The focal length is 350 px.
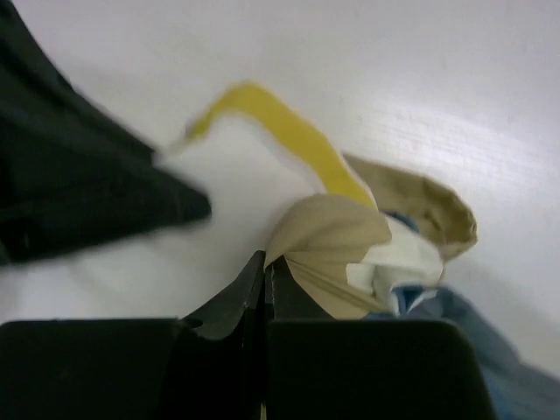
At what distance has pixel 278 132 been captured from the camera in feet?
0.875

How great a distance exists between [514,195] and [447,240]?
2.32 inches

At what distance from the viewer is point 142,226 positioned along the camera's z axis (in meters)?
0.148

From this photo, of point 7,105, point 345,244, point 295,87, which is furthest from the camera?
point 295,87

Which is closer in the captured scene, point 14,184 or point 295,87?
point 14,184

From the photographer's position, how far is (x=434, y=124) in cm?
24.9

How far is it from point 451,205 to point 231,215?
0.163 m

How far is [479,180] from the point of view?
24.6cm

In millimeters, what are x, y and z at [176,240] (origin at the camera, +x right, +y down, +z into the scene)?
(-88, 23, 289)

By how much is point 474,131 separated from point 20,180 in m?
0.268

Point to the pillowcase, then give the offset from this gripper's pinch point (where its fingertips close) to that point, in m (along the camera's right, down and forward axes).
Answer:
[337, 235], offset (0.036, -0.006, 0.041)

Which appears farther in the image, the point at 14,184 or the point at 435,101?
the point at 435,101

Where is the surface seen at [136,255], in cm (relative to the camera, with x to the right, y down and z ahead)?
(-12.5, 3.7, 29.7)

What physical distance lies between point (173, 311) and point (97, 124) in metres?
0.198

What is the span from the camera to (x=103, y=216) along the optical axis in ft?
0.475

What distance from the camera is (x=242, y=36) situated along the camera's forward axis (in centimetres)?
26.8

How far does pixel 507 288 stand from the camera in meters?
0.247

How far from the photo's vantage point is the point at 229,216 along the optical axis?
278 mm
